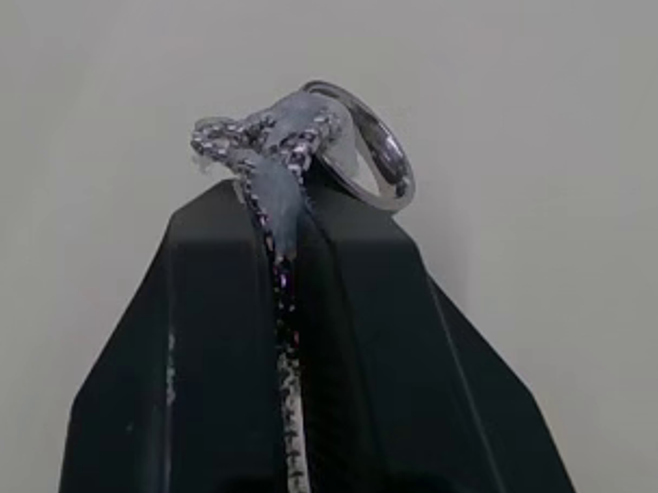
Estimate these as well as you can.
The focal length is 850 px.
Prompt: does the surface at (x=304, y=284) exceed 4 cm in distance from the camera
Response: yep

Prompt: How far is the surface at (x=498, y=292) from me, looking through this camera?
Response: ~14.3 cm

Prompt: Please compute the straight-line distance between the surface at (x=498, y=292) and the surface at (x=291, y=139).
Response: ~6.0 cm

